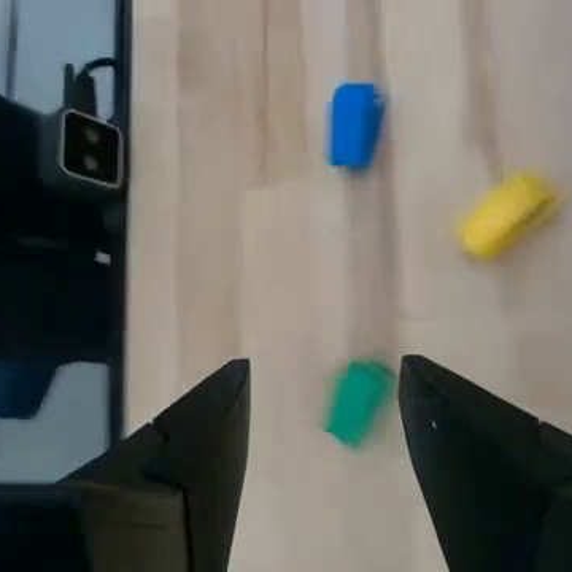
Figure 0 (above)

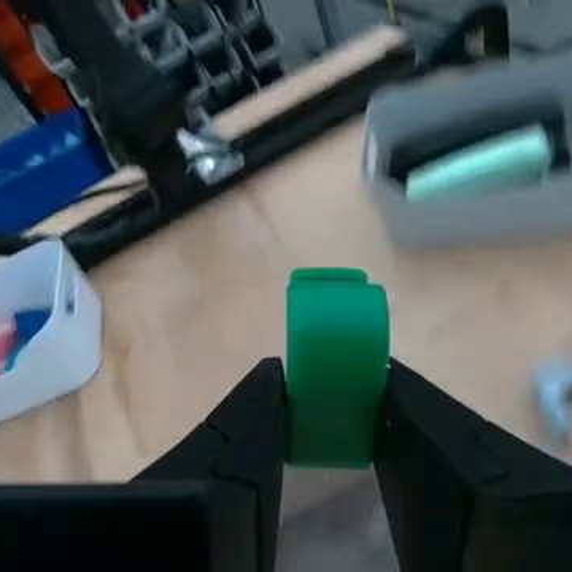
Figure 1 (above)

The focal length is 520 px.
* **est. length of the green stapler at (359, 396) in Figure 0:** 1.5 inches
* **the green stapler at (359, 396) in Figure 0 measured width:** 1.0 inches
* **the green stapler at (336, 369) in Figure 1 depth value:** 3.5 inches
